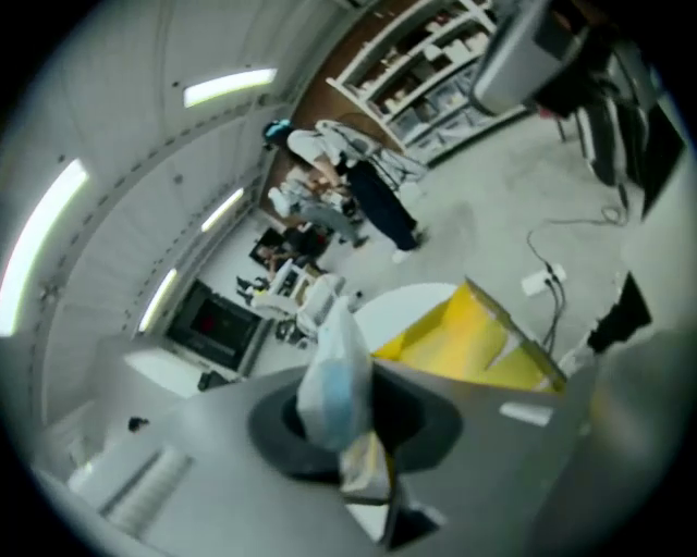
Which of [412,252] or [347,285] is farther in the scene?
[347,285]

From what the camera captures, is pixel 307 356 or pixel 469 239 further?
pixel 307 356

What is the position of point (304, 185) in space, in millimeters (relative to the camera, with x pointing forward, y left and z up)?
(1888, 586, 1197)

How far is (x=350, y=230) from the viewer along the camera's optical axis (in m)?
2.387

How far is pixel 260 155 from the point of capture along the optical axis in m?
3.238

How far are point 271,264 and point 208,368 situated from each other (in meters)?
3.111

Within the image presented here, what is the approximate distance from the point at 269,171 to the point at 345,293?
4.059 meters

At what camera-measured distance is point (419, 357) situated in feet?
0.693

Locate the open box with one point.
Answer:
(469,337)

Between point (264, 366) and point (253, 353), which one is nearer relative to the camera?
point (264, 366)

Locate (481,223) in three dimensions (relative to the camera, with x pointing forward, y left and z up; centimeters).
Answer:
(97.9, -96.5, 40.7)

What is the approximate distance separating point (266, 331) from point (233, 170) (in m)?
4.126

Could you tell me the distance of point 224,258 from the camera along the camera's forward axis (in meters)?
3.939

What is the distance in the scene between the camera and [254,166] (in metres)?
3.421

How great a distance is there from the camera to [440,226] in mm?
1315

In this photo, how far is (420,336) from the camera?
21.9 cm

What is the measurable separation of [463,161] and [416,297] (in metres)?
2.296

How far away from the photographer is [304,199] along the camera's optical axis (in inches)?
77.01

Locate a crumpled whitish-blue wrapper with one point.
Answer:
[329, 374]
